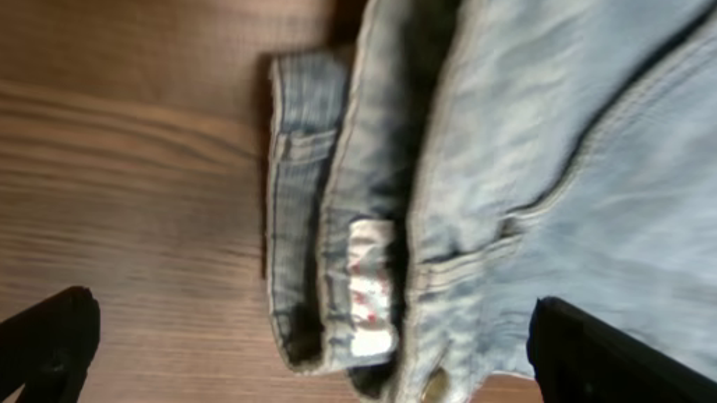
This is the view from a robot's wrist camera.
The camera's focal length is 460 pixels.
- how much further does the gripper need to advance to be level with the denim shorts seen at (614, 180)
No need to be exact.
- 12 cm
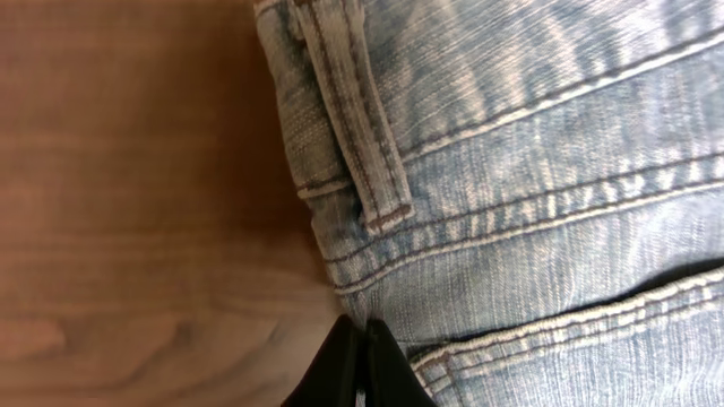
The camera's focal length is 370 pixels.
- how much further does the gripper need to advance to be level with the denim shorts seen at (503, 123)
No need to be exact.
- 3 cm
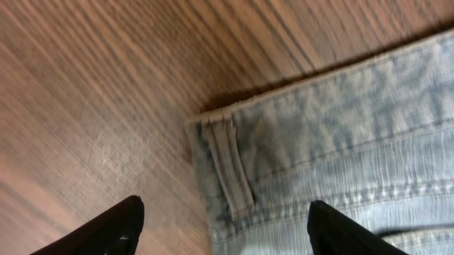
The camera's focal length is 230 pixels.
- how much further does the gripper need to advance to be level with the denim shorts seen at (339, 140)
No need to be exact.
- 4 cm
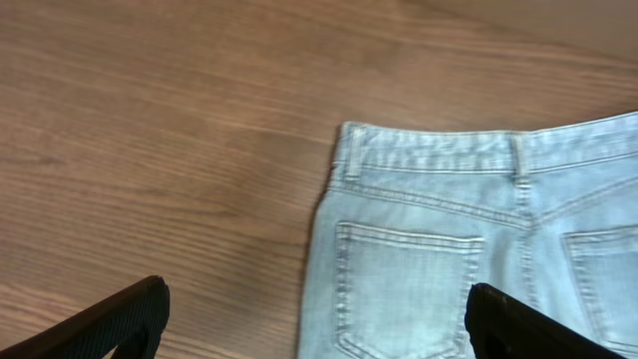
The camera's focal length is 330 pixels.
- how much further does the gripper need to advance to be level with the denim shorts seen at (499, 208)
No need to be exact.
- 20 cm
